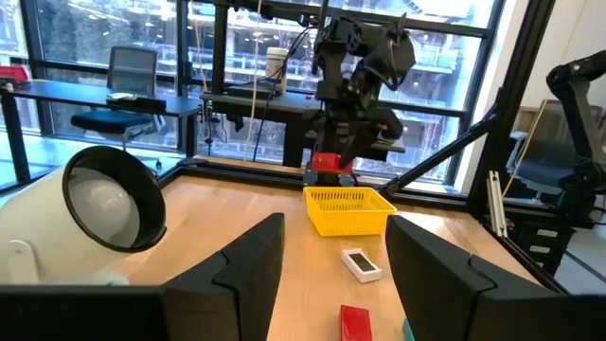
**depth of the spot at pixel (115, 60)**
2.85 m

**Give the depth of the spot at pixel (113, 131) relative to the camera.**
2.49 m

**Identify whichever of the spot at pixel (407, 301) and the spot at pixel (32, 195) lies farther from the camera.**
the spot at pixel (32, 195)

**What's the depth of the spot at pixel (284, 91) in this frame?**
1.54 m

**Where along the depth axis is the spot at pixel (169, 195), counting from the camera?**
0.63 m

**Checking: how far is the spot at pixel (407, 301) from the spot at pixel (32, 195)?**
0.31 m

